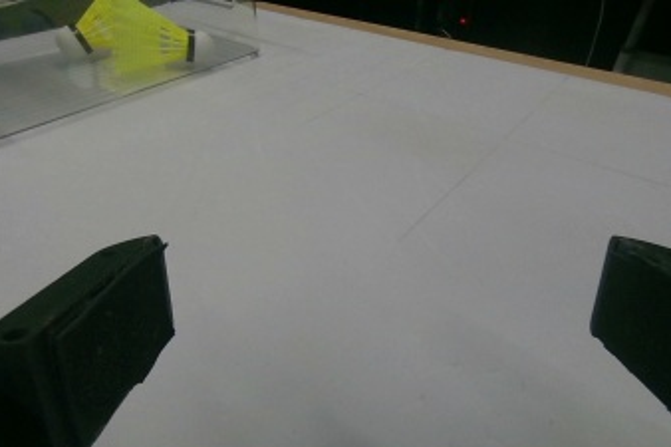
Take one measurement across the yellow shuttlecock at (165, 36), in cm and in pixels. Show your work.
True span ≈ 7.3 cm
Edges: (116, 36), (209, 36)
Span in pixels = 209 - 116 = 93 px
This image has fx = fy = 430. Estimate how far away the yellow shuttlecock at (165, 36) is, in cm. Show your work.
Distance from the camera = focal length × true span / span in pixels = 430 × 7.3 / 93 = 33.8 cm
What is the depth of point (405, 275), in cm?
19.0
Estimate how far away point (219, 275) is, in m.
0.19
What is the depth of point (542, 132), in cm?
29.5
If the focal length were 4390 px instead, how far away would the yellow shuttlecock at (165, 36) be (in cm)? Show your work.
Distance from the camera = focal length × true span / span in pixels = 4390 × 7.3 / 93 = 344.6 cm
